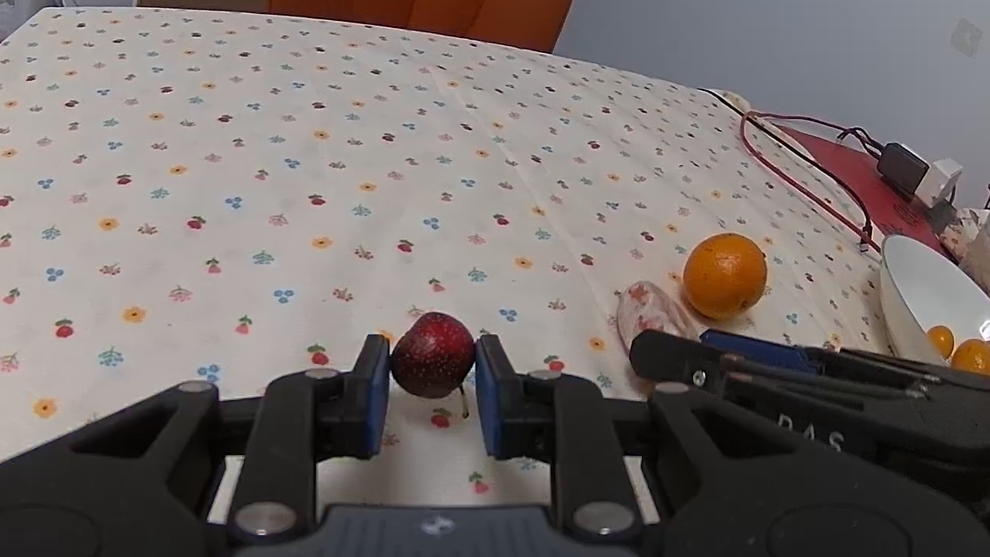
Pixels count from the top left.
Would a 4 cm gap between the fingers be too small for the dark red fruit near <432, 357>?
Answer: no
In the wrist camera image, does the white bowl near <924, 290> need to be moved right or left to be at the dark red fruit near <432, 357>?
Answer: left
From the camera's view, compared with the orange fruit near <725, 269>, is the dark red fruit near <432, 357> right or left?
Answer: left
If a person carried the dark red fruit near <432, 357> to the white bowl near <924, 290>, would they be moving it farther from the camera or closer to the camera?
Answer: farther
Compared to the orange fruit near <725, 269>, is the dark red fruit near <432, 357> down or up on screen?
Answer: down
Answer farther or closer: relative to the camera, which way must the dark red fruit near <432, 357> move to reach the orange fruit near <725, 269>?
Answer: farther
